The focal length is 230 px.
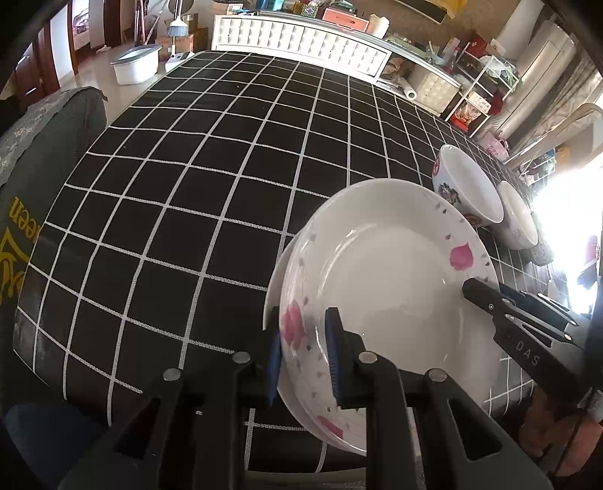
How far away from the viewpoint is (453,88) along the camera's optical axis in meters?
1.110

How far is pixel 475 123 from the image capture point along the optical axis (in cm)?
125.8

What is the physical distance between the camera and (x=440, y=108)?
131.2 cm

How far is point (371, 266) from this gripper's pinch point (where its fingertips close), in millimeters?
53

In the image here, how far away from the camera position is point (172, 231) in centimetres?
15.6

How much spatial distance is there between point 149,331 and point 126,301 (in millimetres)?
29

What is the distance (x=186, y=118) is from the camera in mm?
210

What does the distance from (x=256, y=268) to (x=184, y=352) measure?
79 mm

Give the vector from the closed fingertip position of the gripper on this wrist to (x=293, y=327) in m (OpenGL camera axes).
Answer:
(-0.005, 0.000, 0.028)

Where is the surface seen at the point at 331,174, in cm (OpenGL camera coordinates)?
(2.6, 7.8, -22.1)

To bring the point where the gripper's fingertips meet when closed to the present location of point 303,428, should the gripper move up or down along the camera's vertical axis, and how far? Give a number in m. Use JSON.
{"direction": "down", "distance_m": 0.083}

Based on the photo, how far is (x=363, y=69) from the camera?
1.157 metres

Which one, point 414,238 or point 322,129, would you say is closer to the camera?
point 414,238

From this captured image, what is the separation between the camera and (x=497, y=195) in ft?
0.729

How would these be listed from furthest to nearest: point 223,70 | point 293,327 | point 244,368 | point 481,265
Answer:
point 223,70
point 481,265
point 293,327
point 244,368

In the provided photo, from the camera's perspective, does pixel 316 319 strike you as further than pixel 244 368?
Yes

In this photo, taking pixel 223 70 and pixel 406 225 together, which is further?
pixel 223 70

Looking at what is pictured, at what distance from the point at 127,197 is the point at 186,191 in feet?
0.193

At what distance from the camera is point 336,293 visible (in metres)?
0.134

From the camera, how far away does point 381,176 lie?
0.787 feet

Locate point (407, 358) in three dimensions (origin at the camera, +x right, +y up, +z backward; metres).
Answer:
(0.071, -0.073, -0.137)

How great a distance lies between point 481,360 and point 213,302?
0.679 ft

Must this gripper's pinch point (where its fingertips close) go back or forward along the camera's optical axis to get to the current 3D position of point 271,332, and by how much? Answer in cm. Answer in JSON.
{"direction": "back", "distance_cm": 4.0}

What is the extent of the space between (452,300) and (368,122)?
26.3cm

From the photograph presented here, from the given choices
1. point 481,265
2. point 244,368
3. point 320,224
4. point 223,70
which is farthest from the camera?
point 223,70

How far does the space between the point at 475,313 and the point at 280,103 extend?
31.9 cm

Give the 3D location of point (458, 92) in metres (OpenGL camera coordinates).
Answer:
(1.153, 1.198, -1.129)
